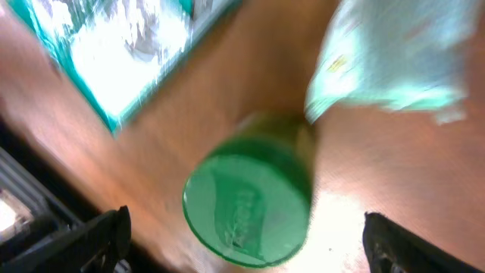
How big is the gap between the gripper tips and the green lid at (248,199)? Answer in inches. 0.8 in in a straight line.
